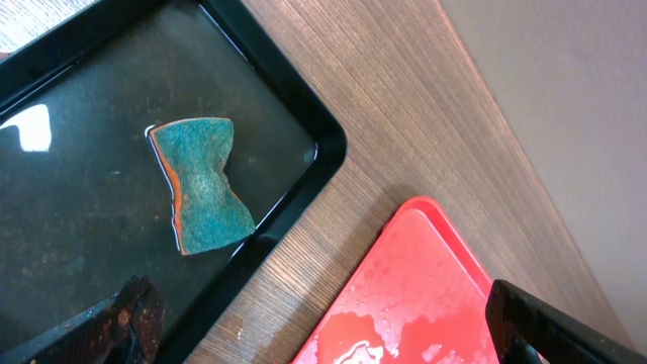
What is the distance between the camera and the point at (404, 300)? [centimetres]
36.6
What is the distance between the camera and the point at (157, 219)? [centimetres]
23.8
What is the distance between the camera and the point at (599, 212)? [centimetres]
51.1
